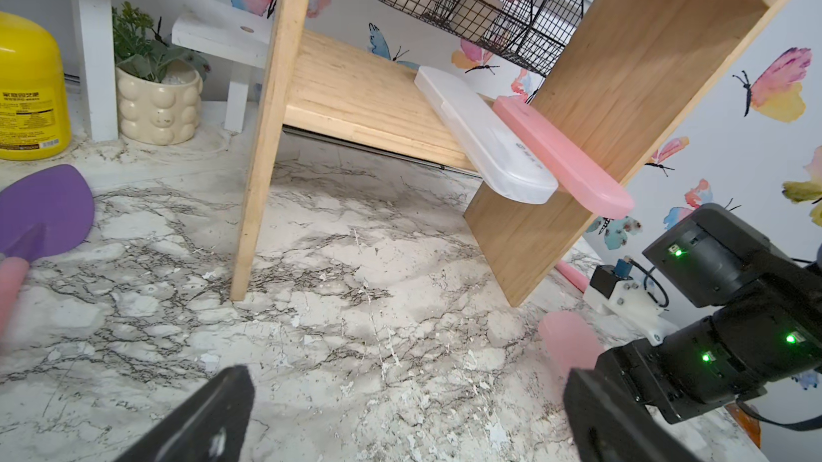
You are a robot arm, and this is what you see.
Is the pink case at x=584, y=181 right of the gripper or left of it?
right
Tell me the distance from the camera to the purple trowel at x=35, y=220. Answer in cm. No need to be exact. Just the number.
31
Sideways adjustment for the purple trowel at x=35, y=220 (cm)? No need to be exact.
34 to the left
